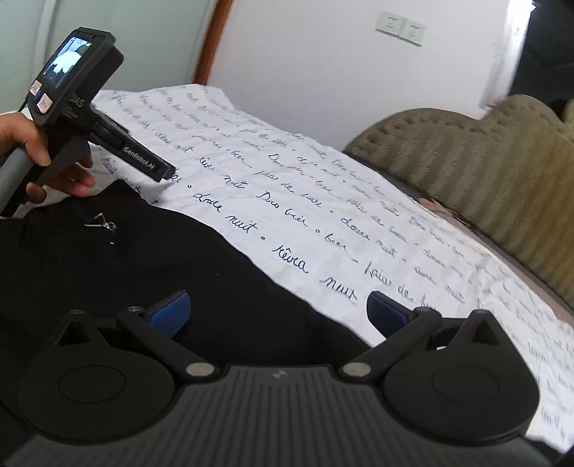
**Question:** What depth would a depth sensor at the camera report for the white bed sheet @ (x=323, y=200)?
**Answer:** 38.3 cm

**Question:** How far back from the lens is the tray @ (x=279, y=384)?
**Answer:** tray not found

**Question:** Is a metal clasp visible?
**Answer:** yes

